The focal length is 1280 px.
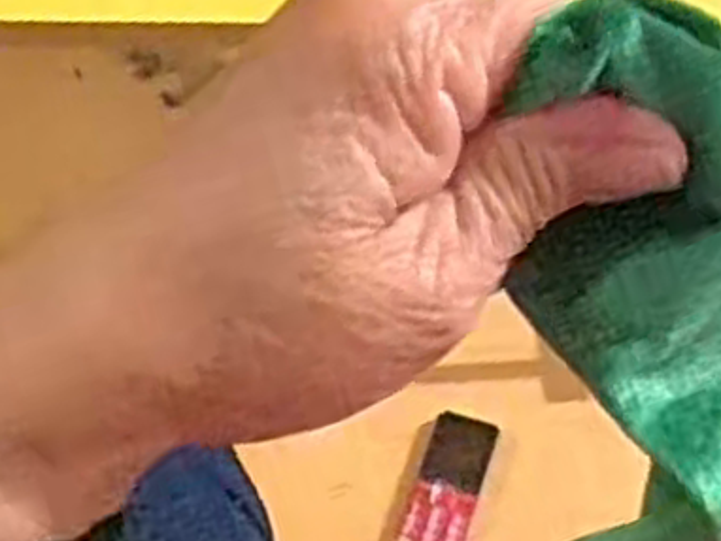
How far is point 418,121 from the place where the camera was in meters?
0.188

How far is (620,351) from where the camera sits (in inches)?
8.52

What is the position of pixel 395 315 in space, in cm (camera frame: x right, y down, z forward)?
(0.5, 0.7, 18.8)

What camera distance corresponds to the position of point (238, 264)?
0.183m

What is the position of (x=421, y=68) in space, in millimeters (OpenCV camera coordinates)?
(9, -30, 187)

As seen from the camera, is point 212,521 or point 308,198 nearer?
point 308,198

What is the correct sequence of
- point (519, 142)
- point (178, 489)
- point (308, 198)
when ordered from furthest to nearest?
1. point (178, 489)
2. point (519, 142)
3. point (308, 198)

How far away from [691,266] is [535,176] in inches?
1.24

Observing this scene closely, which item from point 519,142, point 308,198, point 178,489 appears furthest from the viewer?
point 178,489

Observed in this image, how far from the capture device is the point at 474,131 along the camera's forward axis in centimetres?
20.0

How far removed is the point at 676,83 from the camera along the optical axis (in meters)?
0.193

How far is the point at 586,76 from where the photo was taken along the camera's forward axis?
0.630 ft

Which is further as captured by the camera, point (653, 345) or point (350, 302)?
point (653, 345)

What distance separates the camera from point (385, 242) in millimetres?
189

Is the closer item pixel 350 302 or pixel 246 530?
pixel 350 302

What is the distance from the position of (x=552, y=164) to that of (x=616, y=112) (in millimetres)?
13

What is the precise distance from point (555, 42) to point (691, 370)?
0.219 ft

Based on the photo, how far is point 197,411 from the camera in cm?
18.9

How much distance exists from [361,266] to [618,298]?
0.053m

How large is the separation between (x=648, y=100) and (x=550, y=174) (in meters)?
0.019

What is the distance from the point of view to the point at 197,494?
512mm

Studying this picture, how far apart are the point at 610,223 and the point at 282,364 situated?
0.062m

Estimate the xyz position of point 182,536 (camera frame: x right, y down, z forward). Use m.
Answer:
(-0.070, 0.105, 0.503)
